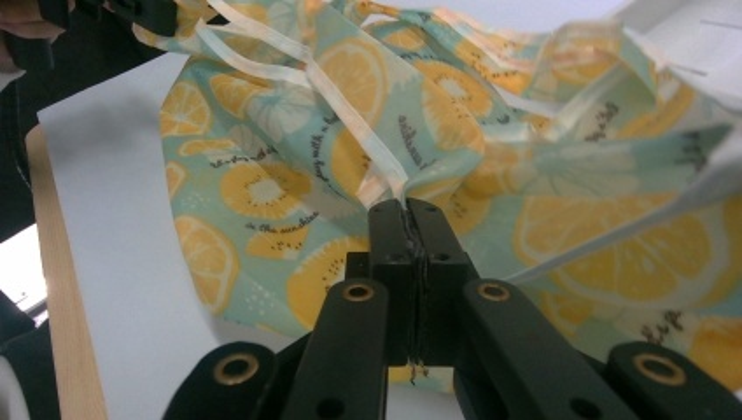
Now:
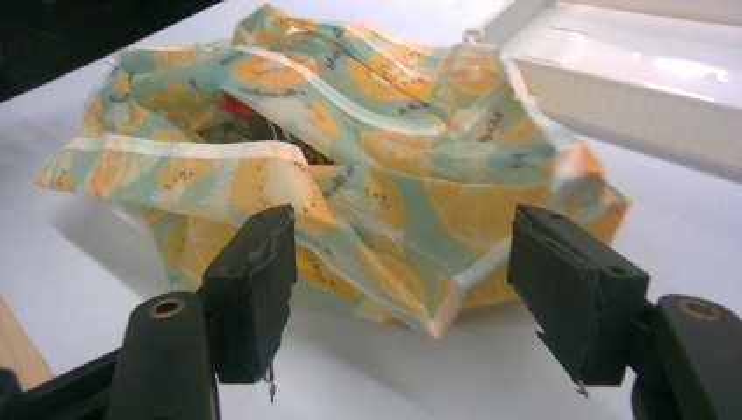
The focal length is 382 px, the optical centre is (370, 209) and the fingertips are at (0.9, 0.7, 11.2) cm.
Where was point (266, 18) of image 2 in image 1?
[348, 3]
